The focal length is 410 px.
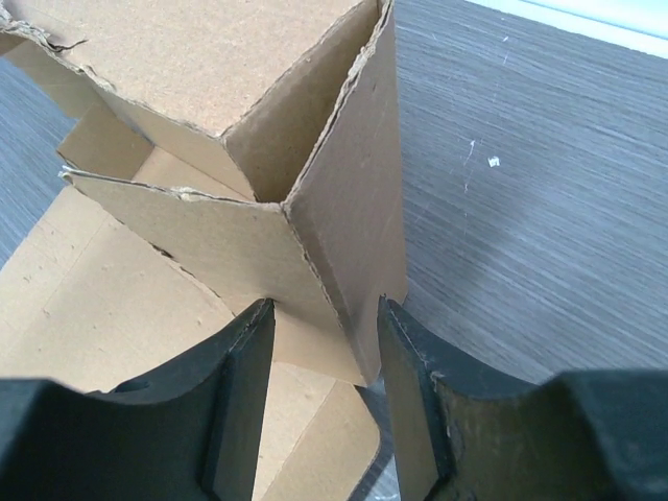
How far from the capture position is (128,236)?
13.33 inches

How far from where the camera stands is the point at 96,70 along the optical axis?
111 millimetres

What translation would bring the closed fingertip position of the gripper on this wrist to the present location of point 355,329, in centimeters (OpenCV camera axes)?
(1.2, 1.0, 0.3)

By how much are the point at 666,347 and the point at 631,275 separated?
3.9 cm

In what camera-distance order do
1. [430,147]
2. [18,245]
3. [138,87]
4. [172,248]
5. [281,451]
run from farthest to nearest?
1. [18,245]
2. [430,147]
3. [281,451]
4. [172,248]
5. [138,87]

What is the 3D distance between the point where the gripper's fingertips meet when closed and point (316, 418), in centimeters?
12.7

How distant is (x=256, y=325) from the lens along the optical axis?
0.379ft

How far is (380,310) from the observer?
0.134 meters

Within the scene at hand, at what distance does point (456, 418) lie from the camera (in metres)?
0.056

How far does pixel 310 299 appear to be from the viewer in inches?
5.12

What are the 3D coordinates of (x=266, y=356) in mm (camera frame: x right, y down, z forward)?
(-20, 32, 130)

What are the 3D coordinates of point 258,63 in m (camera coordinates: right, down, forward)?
(-0.017, -0.046, 0.098)

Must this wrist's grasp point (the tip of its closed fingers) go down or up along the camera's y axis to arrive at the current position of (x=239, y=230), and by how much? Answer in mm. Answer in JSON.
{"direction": "up", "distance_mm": 24}

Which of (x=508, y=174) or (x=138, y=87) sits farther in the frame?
(x=508, y=174)

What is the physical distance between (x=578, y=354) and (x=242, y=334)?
0.631ft

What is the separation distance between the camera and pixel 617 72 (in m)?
0.253

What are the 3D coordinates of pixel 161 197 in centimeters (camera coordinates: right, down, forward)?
(-4.3, -1.5, 10.5)

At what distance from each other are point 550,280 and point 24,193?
18.24 inches

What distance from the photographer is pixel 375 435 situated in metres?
0.234

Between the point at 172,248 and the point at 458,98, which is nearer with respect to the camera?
the point at 172,248

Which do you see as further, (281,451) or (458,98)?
(458,98)

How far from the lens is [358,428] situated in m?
0.239

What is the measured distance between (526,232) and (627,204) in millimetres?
55

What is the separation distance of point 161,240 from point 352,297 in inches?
2.64

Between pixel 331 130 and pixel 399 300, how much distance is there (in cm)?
14.8

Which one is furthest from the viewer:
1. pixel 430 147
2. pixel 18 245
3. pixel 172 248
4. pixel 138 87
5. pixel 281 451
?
pixel 18 245

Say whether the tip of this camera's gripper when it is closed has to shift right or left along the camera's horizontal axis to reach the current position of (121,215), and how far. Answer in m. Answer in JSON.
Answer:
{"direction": "left", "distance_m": 0.064}
